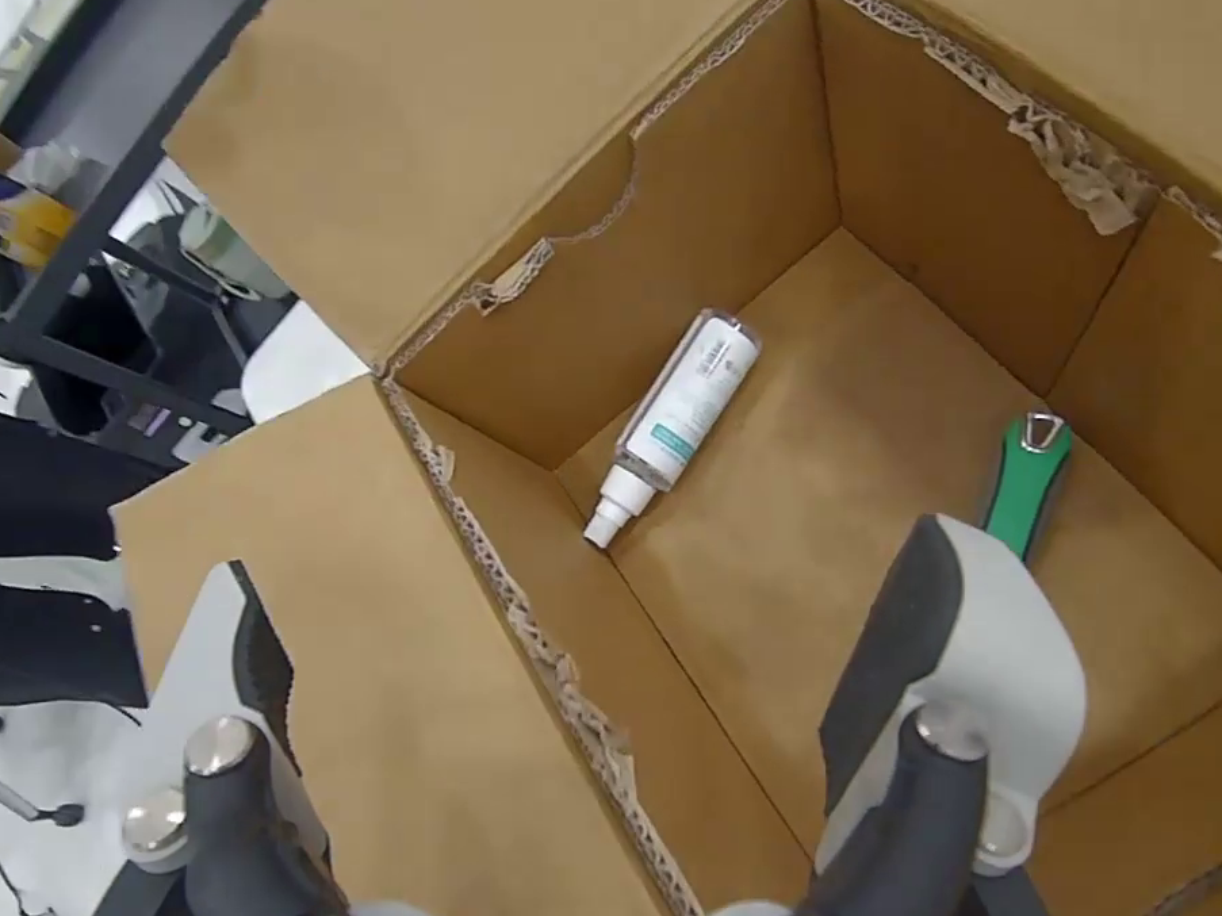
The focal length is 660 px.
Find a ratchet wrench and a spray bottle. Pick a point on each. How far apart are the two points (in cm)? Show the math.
Ratchet wrench: at (1023, 493), depth ~ 29.4 cm
Spray bottle: at (688, 399), depth ~ 34.7 cm
Offset across the image ~ 15.6 cm
Depth offset = 34.7 - 29.4 = 5.3 cm
Straight-line distance = sqrt(offset across the image**2 + depth offset**2) = sqrt(15.6**2 + 5.3**2) = 16.5 cm
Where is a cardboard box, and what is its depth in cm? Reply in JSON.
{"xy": [509, 50], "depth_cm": 24.6}
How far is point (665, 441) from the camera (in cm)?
34.8
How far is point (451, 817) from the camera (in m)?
0.20
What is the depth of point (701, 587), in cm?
35.4
